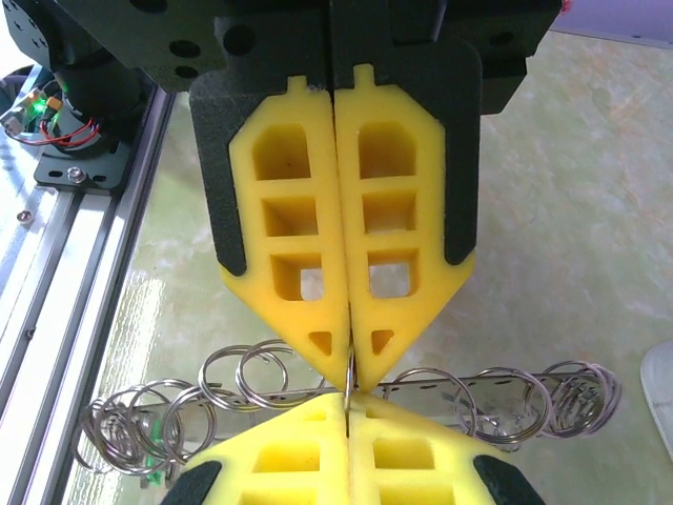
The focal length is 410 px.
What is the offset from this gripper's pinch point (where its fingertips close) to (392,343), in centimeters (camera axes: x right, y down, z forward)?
(0.9, -1.8, -0.9)

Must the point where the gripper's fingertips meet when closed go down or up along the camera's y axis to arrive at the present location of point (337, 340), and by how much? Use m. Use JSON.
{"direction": "up", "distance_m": 0.019}

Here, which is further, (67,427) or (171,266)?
(171,266)

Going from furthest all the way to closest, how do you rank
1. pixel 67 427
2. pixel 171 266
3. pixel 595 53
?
pixel 595 53 > pixel 171 266 > pixel 67 427

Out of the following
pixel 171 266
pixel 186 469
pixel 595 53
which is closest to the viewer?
pixel 186 469

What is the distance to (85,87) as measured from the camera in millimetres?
327

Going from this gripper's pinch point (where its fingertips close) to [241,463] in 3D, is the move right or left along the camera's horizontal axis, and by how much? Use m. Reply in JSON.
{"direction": "left", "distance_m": 0.017}

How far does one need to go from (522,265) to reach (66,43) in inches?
15.78

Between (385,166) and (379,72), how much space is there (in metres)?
0.02

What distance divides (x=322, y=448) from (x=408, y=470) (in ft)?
0.05

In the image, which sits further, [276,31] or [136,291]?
[136,291]

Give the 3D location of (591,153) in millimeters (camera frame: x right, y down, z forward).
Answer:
(282, -112, 454)

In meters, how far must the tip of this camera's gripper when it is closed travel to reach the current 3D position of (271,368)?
0.22

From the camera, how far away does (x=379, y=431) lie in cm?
7.2

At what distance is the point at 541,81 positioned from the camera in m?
0.50

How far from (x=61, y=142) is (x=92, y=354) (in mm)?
186

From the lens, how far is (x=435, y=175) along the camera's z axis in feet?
0.25

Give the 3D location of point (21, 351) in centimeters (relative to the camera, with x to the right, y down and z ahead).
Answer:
(-22.5, 7.0, 28.6)

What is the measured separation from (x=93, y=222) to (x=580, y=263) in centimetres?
43.6

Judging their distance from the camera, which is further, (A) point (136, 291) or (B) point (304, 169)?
(A) point (136, 291)

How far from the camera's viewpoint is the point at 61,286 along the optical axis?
0.31 meters

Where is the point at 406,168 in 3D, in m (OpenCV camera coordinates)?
(0.013, -0.016, 0.080)

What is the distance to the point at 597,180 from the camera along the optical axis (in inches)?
17.18

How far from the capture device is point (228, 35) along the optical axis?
0.08 meters

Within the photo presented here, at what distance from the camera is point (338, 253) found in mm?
80

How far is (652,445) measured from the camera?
0.32 m

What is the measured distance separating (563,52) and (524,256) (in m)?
0.33
